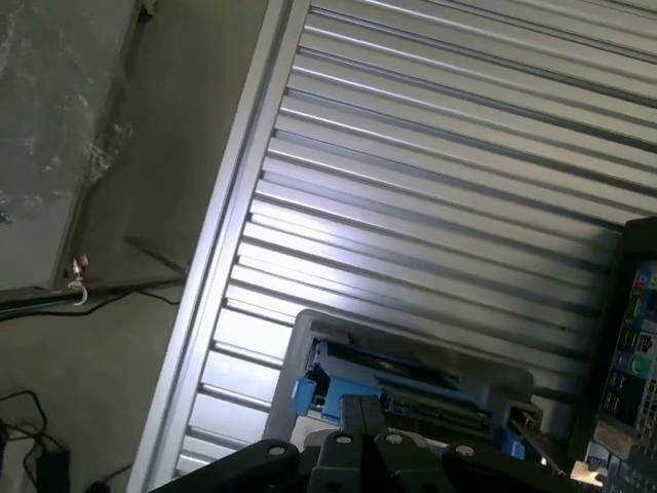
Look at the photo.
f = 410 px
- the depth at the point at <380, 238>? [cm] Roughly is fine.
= 36
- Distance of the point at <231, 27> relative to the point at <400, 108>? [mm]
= 1112
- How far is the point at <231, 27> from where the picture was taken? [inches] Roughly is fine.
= 49
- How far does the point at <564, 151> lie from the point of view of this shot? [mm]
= 360
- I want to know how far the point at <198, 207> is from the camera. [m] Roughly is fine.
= 1.22
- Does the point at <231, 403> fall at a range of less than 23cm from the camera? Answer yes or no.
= no
